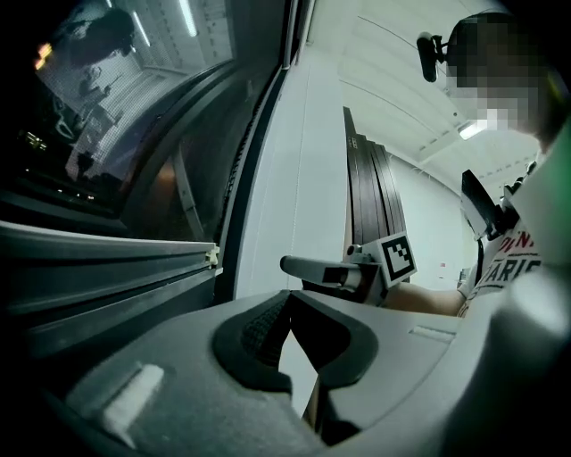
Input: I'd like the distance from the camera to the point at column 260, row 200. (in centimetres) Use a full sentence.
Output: Seen from the camera, the point at column 260, row 200 lies at a depth of 32 cm.
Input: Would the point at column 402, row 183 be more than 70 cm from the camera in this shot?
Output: yes
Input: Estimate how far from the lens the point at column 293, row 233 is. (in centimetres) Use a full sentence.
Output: The point at column 293, row 233 is at a depth of 31 cm.
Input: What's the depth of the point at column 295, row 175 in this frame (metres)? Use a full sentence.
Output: From the viewpoint of this photo, the point at column 295, row 175 is 0.33 m away.
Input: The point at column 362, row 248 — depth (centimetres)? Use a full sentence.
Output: The point at column 362, row 248 sits 19 cm from the camera.
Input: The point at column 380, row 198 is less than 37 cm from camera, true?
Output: no
